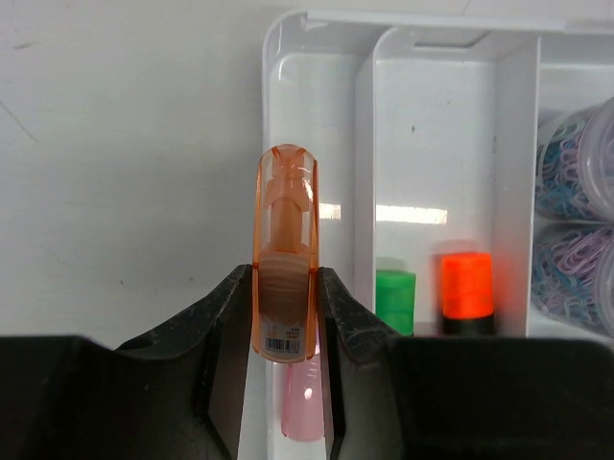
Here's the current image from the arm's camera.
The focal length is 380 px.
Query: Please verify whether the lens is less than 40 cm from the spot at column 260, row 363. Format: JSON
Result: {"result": true}
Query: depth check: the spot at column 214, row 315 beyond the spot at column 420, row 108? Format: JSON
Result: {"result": false}
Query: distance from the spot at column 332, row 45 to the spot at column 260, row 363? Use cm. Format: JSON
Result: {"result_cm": 17.3}
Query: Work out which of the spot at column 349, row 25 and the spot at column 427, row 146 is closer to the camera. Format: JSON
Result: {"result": "spot at column 349, row 25"}
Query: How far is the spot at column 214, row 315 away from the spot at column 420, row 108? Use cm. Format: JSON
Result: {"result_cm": 16.4}
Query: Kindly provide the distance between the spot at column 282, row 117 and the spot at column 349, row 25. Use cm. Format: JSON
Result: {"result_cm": 5.6}
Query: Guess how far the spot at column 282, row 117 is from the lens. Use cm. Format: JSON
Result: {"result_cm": 19.9}
